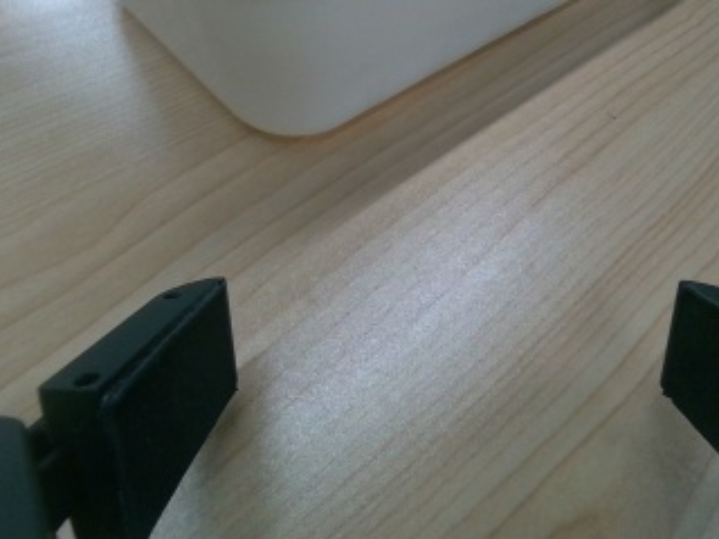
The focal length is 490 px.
Pixel (299,483): less than 9 inches from camera? Answer in JSON.
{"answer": true}

2.3 inches — is pixel (293,106) closer than that to the camera? Answer in JSON.
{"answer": false}

From where this photo was taken, how far away is pixel (214,483), in inches? Answer in JSON.
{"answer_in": 3.9}

Need depth of pixel (360,140) from the camera. [inches] Answer in JSON.
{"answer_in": 5.8}

From where this photo was taken, how far away is pixel (607,227), in inches? Answer in JSON.
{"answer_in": 5.0}

Depth to pixel (403,59), please. [inches] Answer in JSON.
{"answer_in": 5.2}

Pixel (122,203) from pixel (403,59), distance, in inches? Answer in JSON.
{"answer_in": 3.4}

Looking at this photo, what's the depth of pixel (122,203), in inches? Answer in JSON.
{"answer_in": 5.4}

